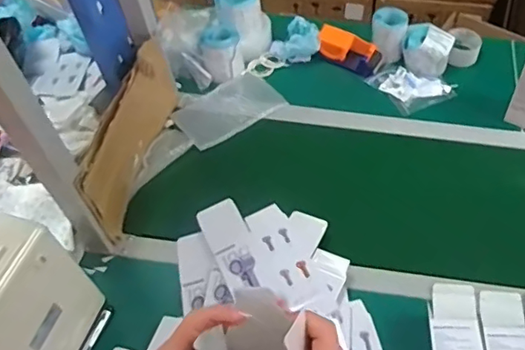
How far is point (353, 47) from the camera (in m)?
1.150
